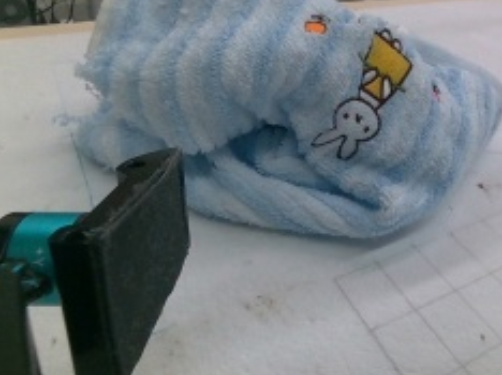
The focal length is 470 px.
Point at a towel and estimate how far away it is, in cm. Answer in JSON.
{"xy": [327, 116], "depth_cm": 17.9}
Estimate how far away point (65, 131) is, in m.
0.235
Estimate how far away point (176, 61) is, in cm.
17.7
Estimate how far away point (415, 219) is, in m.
0.191
